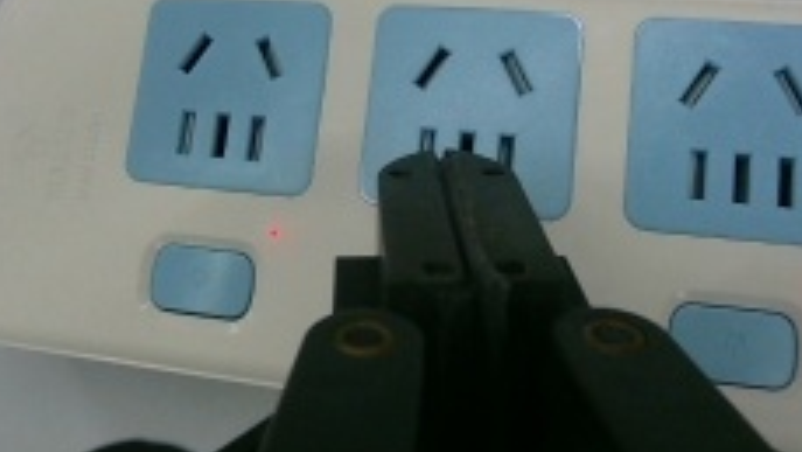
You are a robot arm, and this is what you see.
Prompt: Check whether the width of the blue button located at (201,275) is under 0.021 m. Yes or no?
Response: yes

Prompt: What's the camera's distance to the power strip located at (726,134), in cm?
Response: 11.5 cm

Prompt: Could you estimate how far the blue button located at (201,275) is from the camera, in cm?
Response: 12.7 cm

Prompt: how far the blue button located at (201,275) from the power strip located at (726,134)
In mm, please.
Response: 87 mm

